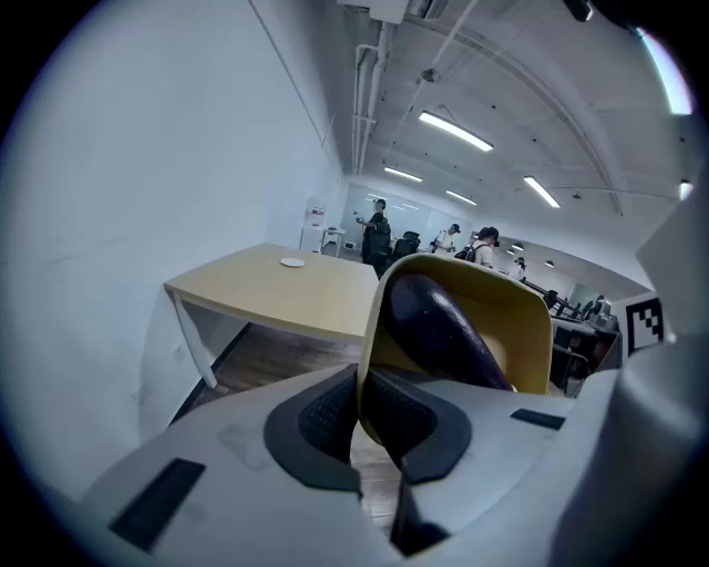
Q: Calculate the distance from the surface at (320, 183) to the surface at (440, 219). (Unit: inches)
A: 172.8 in
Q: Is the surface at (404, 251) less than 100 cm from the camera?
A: No
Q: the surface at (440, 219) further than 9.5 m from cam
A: No
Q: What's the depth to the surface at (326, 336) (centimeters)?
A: 55.1 cm
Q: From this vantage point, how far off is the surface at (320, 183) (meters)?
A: 2.645 m
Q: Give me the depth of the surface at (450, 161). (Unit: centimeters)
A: 367.5 cm
